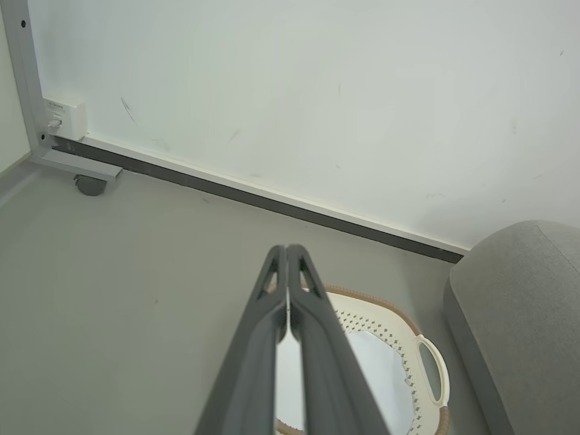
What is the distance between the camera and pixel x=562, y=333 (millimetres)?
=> 455mm
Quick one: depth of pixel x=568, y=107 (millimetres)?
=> 684mm
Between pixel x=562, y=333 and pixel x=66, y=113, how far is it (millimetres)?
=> 1079mm
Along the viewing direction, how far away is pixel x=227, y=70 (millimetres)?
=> 665mm
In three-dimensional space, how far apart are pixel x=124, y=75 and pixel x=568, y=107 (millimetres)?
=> 1031mm
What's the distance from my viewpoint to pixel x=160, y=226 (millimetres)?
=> 703mm
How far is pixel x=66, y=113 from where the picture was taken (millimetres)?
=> 679mm
